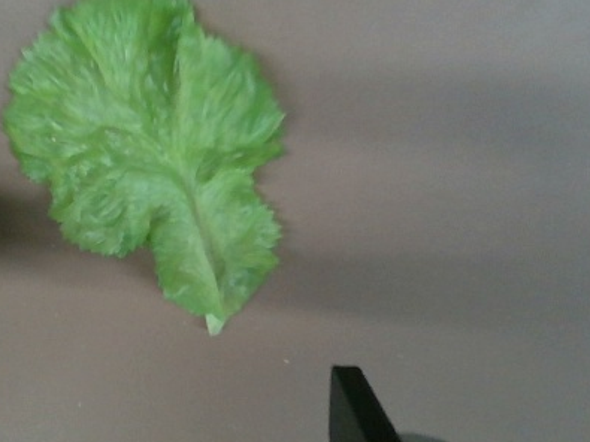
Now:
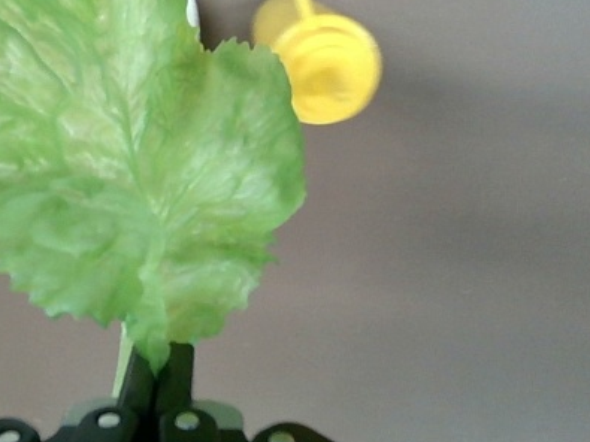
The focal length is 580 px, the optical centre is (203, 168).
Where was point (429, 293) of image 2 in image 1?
out of view
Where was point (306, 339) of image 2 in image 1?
out of view
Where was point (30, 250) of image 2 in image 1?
moved
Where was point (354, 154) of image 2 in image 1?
[5, 325]
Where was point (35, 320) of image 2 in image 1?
out of view
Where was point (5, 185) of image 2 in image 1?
moved
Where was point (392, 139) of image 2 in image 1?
[50, 308]
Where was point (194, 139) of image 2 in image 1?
moved
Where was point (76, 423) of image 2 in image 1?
on the gripper
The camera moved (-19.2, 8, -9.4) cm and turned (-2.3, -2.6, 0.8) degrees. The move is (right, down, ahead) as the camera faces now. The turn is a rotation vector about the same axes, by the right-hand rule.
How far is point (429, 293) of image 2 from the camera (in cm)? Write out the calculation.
In image 1: out of view, so can't triangulate
Depth ≈ 43.5 cm
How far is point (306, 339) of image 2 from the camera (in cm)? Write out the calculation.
In image 1: out of view, so can't triangulate
Depth ≈ 45.5 cm
